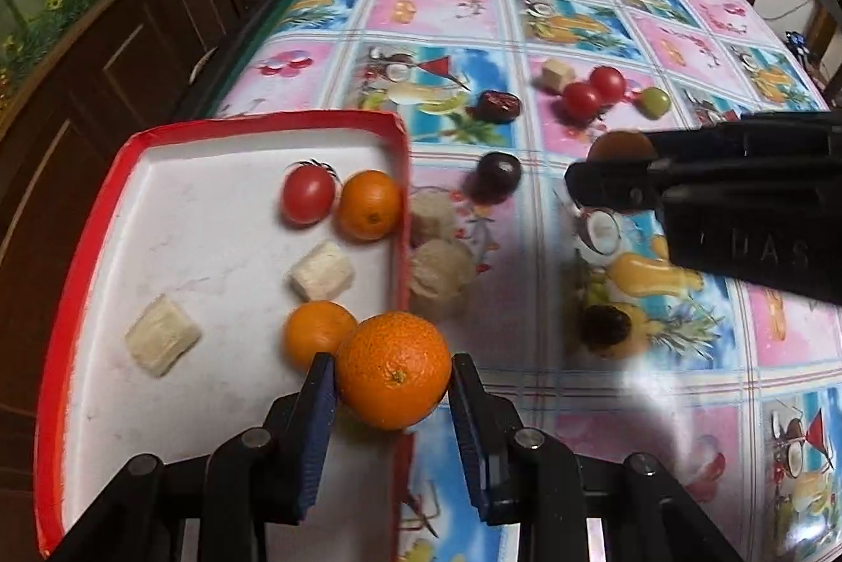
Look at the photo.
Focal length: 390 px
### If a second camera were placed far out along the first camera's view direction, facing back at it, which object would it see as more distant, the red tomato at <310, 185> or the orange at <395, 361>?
The orange.

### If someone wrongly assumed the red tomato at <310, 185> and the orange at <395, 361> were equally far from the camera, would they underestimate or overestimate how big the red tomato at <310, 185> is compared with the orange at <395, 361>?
Underestimate.

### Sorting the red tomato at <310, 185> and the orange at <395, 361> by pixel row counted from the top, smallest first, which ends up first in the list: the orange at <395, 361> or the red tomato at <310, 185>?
The red tomato.

